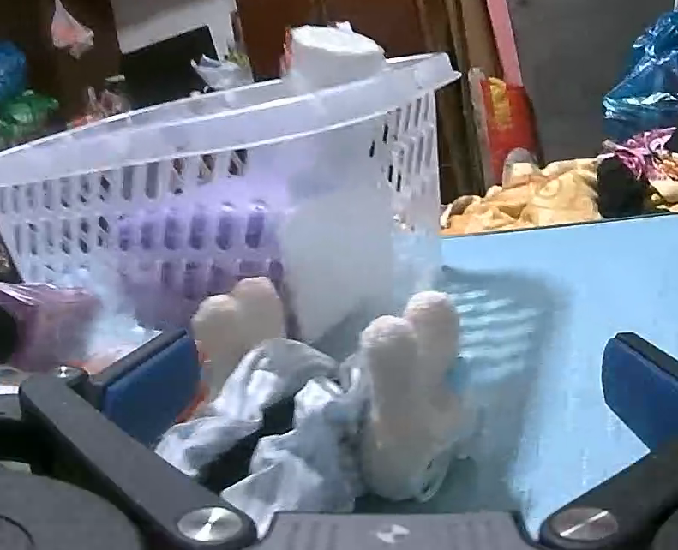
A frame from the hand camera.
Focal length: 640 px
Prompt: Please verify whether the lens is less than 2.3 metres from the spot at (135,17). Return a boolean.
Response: False

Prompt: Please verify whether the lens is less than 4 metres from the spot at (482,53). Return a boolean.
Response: True

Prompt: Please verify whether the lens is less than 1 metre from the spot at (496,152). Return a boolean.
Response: False

